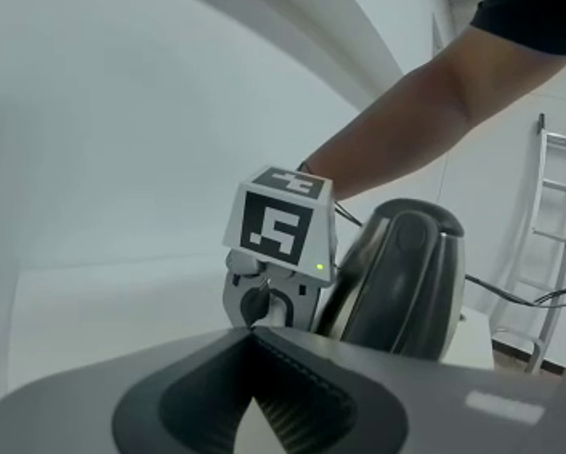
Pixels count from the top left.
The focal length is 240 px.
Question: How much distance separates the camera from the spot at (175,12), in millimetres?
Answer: About 323 millimetres.

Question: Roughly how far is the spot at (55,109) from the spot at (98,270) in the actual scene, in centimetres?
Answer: About 27.8 centimetres.

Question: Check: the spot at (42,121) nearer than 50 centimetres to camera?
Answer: Yep.

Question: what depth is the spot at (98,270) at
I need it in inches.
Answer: About 13.9 inches.

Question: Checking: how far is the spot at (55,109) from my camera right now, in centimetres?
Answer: About 24.9 centimetres.

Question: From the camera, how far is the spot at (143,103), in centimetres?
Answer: About 34.9 centimetres.

